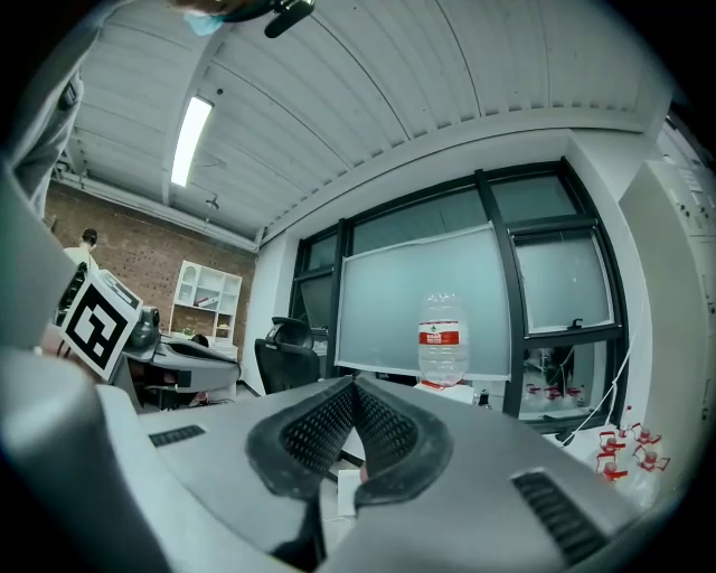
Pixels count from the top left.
> Which one's further back, the spot at pixel (x=446, y=382) or the spot at pixel (x=352, y=356)? Answer in a sentence.
That would be the spot at pixel (x=352, y=356).
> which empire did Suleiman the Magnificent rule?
The Ottoman Empire
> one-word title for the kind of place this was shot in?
Office
> Which one is closer to the lens, the spot at pixel (x=337, y=268) or the bottle at (x=444, y=337), in this image? Answer in a sentence.
I'd say the bottle at (x=444, y=337).
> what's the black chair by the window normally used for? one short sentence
It's for sitting on, usually at a desk.
> How much is the distance from the bottle at (x=444, y=337) to the spot at pixel (x=383, y=306)? Tell me briefly.
Just about 0.97 metres.
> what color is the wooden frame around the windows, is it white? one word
Black
